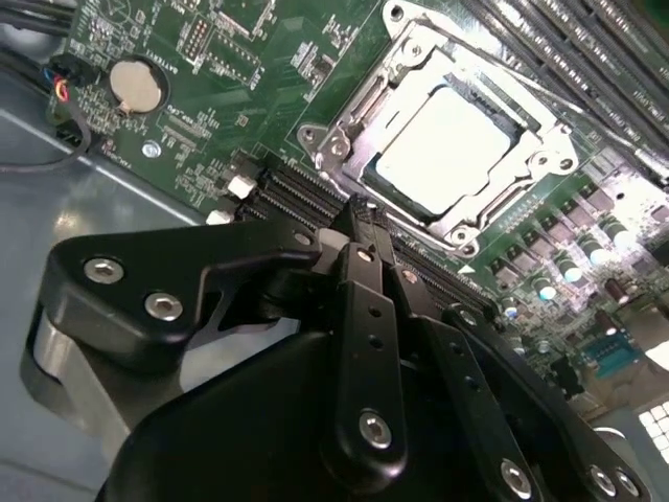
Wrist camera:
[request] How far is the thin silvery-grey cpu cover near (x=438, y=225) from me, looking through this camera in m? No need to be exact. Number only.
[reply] 0.19
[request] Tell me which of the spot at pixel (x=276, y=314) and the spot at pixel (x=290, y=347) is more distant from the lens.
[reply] spot at pixel (x=276, y=314)
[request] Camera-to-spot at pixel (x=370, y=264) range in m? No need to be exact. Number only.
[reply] 0.12
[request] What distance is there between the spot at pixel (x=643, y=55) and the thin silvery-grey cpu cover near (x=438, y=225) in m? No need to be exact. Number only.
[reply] 0.10
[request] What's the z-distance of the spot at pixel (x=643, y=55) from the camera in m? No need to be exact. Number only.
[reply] 0.15
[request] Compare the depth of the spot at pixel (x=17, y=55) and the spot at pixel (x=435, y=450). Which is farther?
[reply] spot at pixel (x=17, y=55)
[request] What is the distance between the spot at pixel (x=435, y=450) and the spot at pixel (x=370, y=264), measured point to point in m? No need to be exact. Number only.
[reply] 0.06
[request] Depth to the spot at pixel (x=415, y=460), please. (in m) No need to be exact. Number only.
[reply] 0.07
